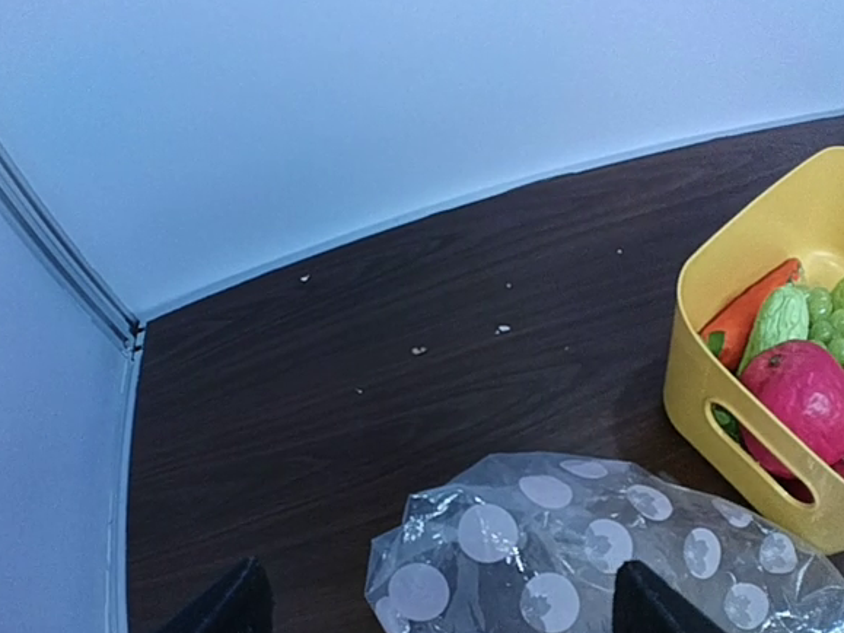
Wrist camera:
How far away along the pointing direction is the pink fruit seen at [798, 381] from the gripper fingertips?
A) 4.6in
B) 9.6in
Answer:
A
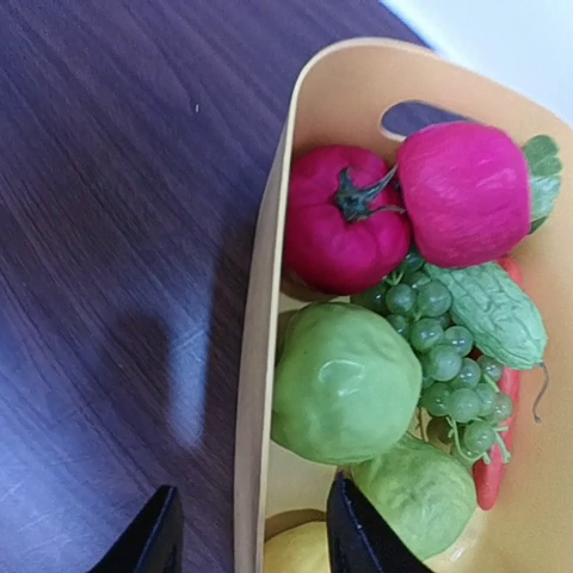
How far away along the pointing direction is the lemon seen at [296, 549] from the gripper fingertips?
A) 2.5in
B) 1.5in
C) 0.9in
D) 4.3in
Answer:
B
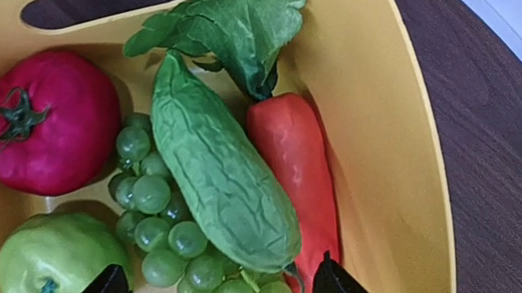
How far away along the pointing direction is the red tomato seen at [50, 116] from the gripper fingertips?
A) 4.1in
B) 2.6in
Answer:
B
